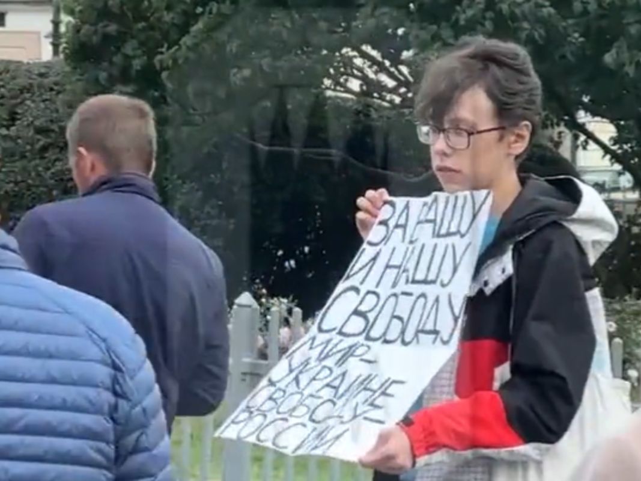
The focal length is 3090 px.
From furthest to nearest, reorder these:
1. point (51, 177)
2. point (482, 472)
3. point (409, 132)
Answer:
point (51, 177)
point (409, 132)
point (482, 472)

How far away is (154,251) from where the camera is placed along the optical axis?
8.99 metres

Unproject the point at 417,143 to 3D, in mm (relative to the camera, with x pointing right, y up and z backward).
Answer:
(893, 890, -28312)

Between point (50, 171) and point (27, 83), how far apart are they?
6.10ft

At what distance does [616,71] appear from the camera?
82.6 ft

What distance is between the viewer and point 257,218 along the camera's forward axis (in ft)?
110

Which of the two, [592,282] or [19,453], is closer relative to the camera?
[19,453]

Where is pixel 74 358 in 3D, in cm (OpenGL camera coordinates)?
(-31, -15, -391)

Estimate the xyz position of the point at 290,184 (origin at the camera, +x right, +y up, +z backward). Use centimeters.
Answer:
(-32, 60, -3325)

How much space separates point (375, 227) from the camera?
19.1 feet

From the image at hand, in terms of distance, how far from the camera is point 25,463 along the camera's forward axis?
151 inches

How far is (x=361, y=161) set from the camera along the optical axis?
31.4m

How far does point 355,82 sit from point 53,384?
25.5 metres

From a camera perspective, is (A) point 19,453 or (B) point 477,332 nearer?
(A) point 19,453

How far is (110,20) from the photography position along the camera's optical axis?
31.1 m

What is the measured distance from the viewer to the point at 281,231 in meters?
34.1

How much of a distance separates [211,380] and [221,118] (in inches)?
800

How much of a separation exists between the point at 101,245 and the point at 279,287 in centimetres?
2475

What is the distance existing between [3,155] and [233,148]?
9035 millimetres

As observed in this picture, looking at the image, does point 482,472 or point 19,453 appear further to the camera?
point 482,472

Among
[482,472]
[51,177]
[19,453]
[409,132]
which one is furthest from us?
[51,177]

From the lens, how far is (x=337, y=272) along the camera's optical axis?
3275cm

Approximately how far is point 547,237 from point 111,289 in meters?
3.73
